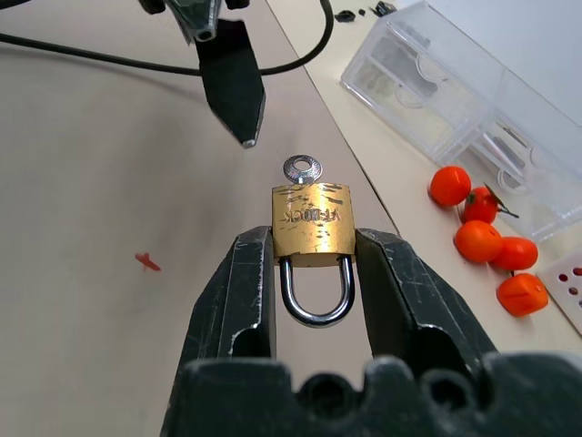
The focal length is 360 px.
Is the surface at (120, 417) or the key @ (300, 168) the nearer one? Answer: key @ (300, 168)
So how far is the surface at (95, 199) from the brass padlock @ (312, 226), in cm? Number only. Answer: 16.4
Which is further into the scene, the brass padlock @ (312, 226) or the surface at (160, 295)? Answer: surface at (160, 295)
